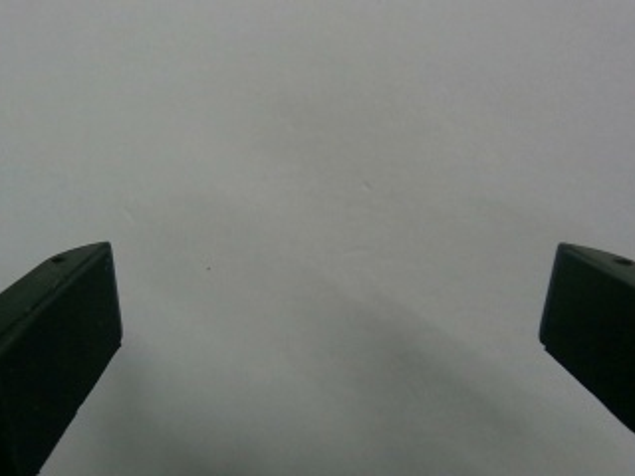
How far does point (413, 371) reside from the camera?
134mm

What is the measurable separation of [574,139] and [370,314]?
9.8 cm

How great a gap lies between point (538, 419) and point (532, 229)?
6.0 cm

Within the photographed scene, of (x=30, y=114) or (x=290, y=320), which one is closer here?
(x=290, y=320)

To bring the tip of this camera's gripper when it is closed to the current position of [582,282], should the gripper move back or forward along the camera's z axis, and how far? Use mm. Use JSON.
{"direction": "back", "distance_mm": 27}

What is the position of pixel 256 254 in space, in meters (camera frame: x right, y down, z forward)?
(-0.021, 0.006, 0.146)

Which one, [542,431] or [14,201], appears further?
[14,201]

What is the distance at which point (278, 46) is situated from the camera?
0.175 meters

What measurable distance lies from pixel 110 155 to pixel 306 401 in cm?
11.5

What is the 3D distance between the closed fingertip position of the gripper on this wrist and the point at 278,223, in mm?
42

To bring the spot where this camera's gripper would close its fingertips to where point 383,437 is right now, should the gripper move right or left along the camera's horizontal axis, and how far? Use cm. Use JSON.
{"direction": "right", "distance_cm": 1.9}

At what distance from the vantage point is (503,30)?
0.177 meters

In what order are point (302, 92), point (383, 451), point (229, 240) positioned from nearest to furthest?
1. point (383, 451)
2. point (229, 240)
3. point (302, 92)

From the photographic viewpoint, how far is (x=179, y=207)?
0.498 feet

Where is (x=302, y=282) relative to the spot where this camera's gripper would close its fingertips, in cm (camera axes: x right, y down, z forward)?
(-0.6, 0.6, 3.0)

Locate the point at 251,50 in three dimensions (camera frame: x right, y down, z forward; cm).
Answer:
(-2.8, -7.7, 17.5)

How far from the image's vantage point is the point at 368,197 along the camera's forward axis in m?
0.153

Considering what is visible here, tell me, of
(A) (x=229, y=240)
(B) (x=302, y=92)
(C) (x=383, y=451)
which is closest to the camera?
(C) (x=383, y=451)

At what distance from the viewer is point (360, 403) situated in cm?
13.1

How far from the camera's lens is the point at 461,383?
0.437 feet

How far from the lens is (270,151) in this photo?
159mm

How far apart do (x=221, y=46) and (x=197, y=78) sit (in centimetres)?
1.8

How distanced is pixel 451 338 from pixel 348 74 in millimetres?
105

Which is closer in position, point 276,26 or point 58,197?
point 58,197

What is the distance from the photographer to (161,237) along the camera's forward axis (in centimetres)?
14.8

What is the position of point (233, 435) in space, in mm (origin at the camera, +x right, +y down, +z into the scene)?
(-26, 60, 128)

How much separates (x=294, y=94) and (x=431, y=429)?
0.414 ft
